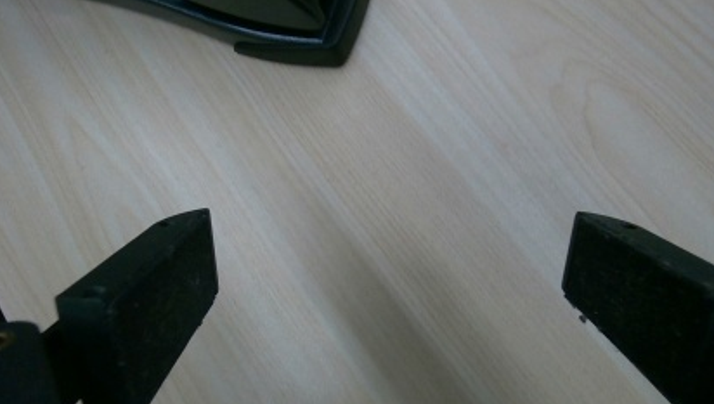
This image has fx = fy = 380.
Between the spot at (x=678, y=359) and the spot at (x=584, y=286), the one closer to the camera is the spot at (x=678, y=359).
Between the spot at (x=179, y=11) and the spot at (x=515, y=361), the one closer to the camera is the spot at (x=515, y=361).
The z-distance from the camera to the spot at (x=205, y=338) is fifteen centimetres.
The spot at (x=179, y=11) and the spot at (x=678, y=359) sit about twenty centimetres from each other.
